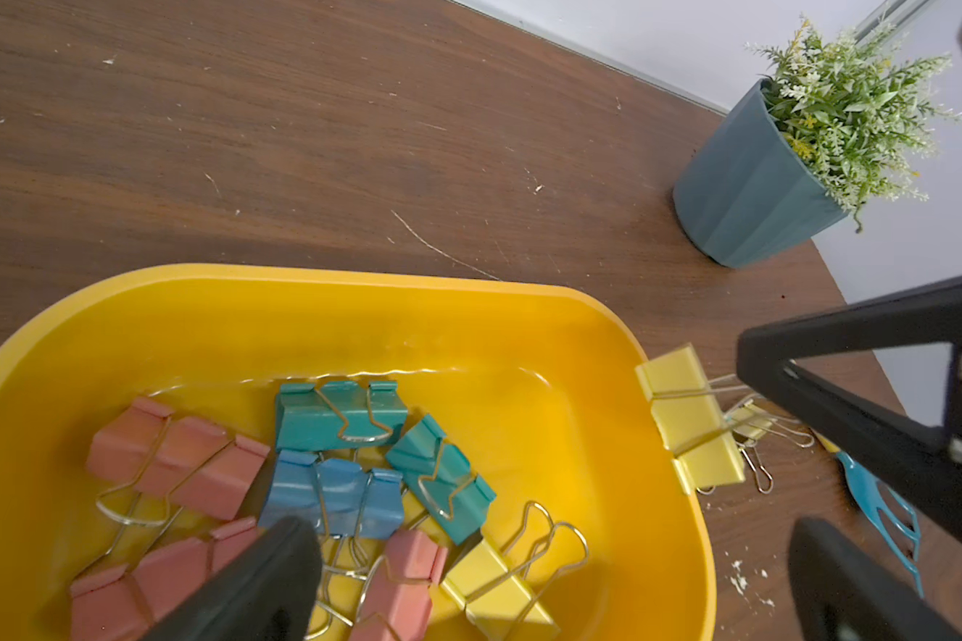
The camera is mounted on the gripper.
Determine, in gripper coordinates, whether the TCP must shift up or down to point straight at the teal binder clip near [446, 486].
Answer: down
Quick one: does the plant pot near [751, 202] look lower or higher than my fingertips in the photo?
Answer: higher
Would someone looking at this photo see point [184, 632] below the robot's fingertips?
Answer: yes
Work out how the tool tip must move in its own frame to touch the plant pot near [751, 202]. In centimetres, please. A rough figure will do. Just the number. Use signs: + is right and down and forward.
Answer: [17, 6, 32]
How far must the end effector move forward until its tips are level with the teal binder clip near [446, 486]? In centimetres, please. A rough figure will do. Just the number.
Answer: 9
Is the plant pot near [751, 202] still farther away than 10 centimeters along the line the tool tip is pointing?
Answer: yes
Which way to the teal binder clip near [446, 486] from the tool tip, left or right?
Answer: left
